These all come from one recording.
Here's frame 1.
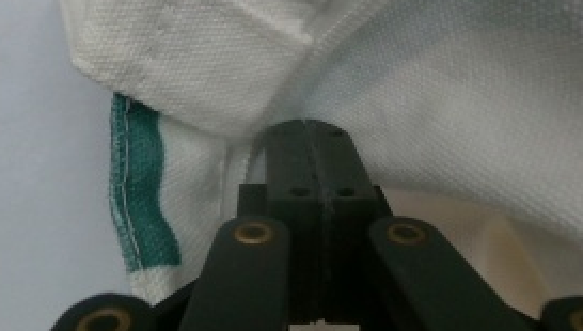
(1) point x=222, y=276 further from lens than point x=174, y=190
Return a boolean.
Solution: False
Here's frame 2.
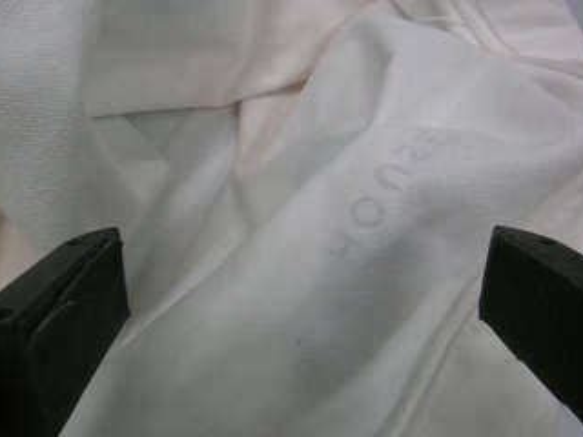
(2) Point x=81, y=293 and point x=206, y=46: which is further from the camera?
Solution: point x=206, y=46
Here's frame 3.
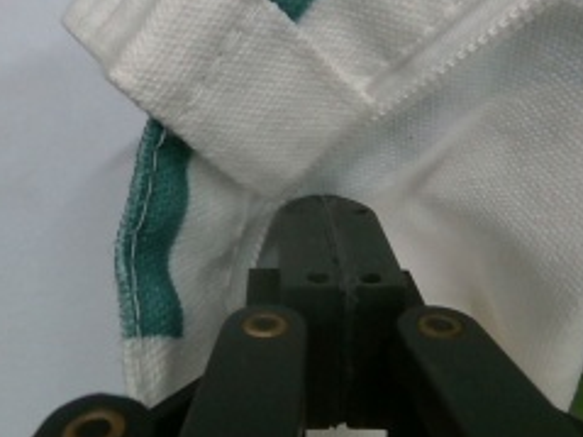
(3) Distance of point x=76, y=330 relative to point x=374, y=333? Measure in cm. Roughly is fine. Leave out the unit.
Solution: 16
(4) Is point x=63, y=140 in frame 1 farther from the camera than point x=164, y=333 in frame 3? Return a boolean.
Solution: True
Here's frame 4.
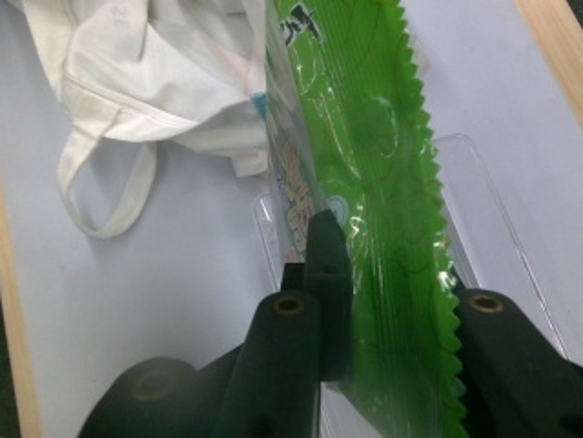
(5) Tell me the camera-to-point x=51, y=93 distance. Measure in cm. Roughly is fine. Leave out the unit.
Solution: 37
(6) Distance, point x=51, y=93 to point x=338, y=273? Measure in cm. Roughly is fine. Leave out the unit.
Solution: 39
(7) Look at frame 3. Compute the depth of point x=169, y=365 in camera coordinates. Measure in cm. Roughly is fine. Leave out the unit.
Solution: 11
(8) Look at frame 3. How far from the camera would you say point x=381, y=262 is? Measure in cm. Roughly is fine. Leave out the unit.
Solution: 9
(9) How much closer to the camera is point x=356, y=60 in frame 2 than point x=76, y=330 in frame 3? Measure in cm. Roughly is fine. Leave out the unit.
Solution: 3
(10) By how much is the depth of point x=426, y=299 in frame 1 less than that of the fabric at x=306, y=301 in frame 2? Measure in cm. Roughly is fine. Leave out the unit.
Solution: 5
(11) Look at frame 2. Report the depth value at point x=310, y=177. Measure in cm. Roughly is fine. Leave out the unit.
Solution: 13
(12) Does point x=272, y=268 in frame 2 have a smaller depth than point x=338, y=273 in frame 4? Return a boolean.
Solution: False
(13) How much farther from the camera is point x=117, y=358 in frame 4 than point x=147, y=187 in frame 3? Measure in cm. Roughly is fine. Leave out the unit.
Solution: 22
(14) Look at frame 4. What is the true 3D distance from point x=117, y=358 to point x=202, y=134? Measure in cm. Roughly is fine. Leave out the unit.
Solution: 18
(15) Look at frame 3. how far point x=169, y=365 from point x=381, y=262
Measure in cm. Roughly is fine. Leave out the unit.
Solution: 5
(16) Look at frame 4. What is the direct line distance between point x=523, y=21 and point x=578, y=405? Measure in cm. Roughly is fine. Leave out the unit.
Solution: 42
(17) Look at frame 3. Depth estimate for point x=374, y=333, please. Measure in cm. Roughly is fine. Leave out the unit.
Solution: 8
